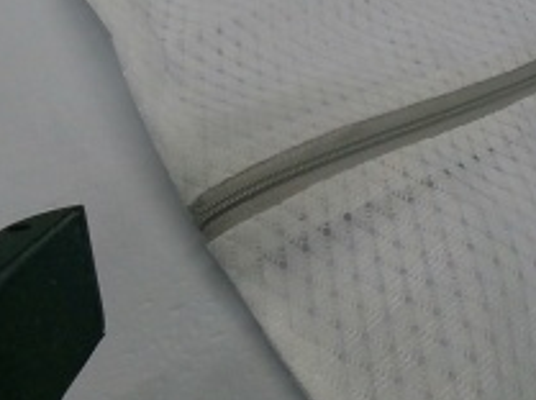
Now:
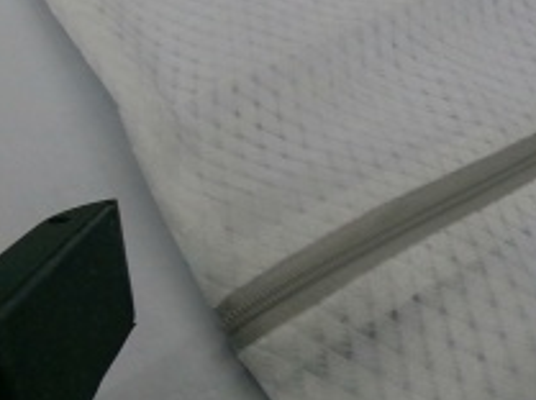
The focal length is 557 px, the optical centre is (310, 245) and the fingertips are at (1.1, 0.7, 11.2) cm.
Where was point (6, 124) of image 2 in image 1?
[11, 57]
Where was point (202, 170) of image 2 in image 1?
[185, 95]
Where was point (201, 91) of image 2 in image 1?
[188, 31]
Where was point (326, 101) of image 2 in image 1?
[301, 44]
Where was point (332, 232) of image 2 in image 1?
[296, 145]
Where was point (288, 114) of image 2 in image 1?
[266, 54]
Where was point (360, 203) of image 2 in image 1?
[324, 125]
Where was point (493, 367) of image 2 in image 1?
[435, 263]
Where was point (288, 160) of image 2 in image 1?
[262, 90]
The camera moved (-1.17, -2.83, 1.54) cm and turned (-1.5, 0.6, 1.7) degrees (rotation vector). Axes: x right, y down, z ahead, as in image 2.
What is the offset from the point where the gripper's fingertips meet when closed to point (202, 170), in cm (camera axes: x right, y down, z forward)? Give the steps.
Match in image 1: (185, 95)
Lens distortion: small
Without the rotation = (185, 95) rotated by (1.5, -0.6, -1.7) degrees = (173, 83)
Disparity in y = 83 − 170 = -87 px
Pixels from centre = 83 − 245 = -162 px
Depth = (focal length × move down − pixels from centre × move ahead) / disparity = (557 × (-2.83) − (-162) × 1.54) / (-87) = (-1576.31 − (-249.48)) / (-87) = -1326.83 / (-87) = 15.3 cm
Right of the camera = (x − centre x) × depth / focal length = (202 − 310) × 15.3 / 557 = -3.0 cm
Down from the camera = (y − centre y) × depth / focal length = (170 − 245) × 15.3 / 557 = -2.1 cm
Offset = (right, down, depth) − fingertips = (-3.0, -2.1, 15.3) − (1.1, 0.7, 11.2) = (-4.1, -2.8, 4.1) cm
Between the fingers? no
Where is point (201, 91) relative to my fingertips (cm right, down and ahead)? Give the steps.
Match in image 1: (188, 31)
Lens distortion: small
Without the rotation = (188, 31) rotated by (1.5, -0.6, -1.7) degrees = (174, 17)
Disparity in y = 17 − 91 = -74 px
Pixels from centre = 17 − 245 = -228 px
Depth = (focal length × move down − pixels from centre × move ahead) / disparity = (557 × (-2.83) − (-228) × 1.54) / (-74) = (-1576.31 − (-351.12)) / (-74) = -1225.19 / (-74) = 16.6 cm
Right of the camera = (x − centre x) × depth / focal length = (201 − 310) × 16.6 / 557 = -3.2 cm
Down from the camera = (y − centre y) × depth / focal length = (91 − 245) × 16.6 / 557 = -4.6 cm
Offset = (right, down, depth) − fingertips = (-3.2, -4.6, 16.6) − (1.1, 0.7, 11.2) = (-4.3, -5.3, 5.4) cm
Between the fingers? no
